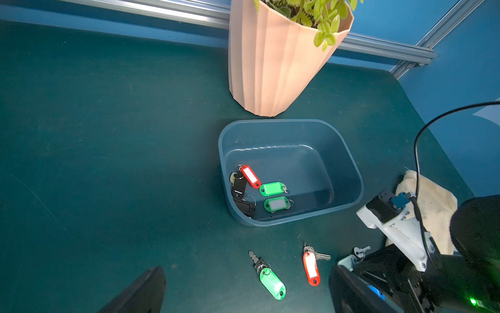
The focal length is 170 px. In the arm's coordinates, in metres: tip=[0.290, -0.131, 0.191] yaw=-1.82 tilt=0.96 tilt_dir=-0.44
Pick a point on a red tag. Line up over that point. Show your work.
Red tag: at (250, 176)
Where the gripper would land: (215, 261)
Error right in the picture ≈ 0.049 m
Error up in the picture ≈ 0.121 m
Picture right, in the arm's axes = (cos(yaw), sin(yaw)) = (cos(-1.82), sin(-1.82)) = (-0.247, -0.969)
Picture up, in the arm's axes = (-sin(yaw), cos(yaw)) = (0.969, -0.247)
Move = error right × picture right + error up × picture up = 0.049 × (-0.247, -0.969) + 0.121 × (0.969, -0.247) = (0.105, -0.077) m
Goal = tip + move = (0.290, -0.131) + (0.105, -0.077) = (0.395, -0.208) m
Distance to move = √(0.105² + (-0.077)²) = 0.130 m
Lined up before moving (within 0.02 m)? 0.130 ≥ 0.02, so no
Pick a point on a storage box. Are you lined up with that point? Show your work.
Storage box: at (352, 167)
Where the gripper would land: (215, 261)
Error right in the picture ≈ 0.231 m
Error up in the picture ≈ 0.140 m
Picture right, in the arm's axes = (cos(yaw), sin(yaw)) = (cos(-1.82), sin(-1.82)) = (-0.247, -0.969)
Picture up, in the arm's axes = (-sin(yaw), cos(yaw)) = (0.969, -0.247)
Move = error right × picture right + error up × picture up = 0.231 × (-0.247, -0.969) + 0.140 × (0.969, -0.247) = (0.079, -0.258) m
Goal = tip + move = (0.290, -0.131) + (0.079, -0.258) = (0.369, -0.389) m
Distance to move = √(0.079² + (-0.258)²) = 0.270 m
Lined up (within 0.02 m)? 0.270 ≥ 0.02, so no
